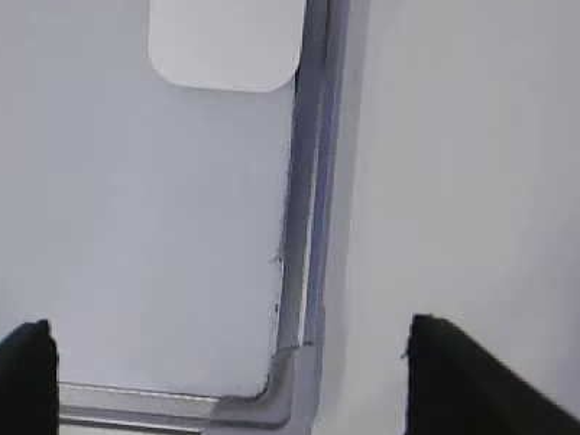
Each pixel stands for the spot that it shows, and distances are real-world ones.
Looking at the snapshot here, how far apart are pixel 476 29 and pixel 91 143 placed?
0.179 m

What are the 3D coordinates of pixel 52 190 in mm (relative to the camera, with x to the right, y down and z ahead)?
(-109, -13, 319)

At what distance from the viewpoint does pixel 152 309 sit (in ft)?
1.044

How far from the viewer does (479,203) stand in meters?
0.325

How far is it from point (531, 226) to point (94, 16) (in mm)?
217

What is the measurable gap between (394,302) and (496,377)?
0.758ft

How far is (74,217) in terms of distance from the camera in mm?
319

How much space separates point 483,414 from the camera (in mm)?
91

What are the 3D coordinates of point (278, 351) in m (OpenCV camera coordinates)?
(-0.005, 0.059, 0.313)

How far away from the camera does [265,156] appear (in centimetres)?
31.5

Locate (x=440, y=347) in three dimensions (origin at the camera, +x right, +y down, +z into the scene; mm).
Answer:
(22, 19, 106)

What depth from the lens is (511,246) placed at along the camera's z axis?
0.326 meters

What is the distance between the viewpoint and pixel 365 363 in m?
0.329

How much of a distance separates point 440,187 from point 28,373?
0.250 m

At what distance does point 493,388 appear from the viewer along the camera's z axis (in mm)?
95

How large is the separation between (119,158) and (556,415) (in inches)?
10.18

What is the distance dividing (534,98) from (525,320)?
9.8 centimetres

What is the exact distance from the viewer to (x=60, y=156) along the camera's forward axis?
318 millimetres
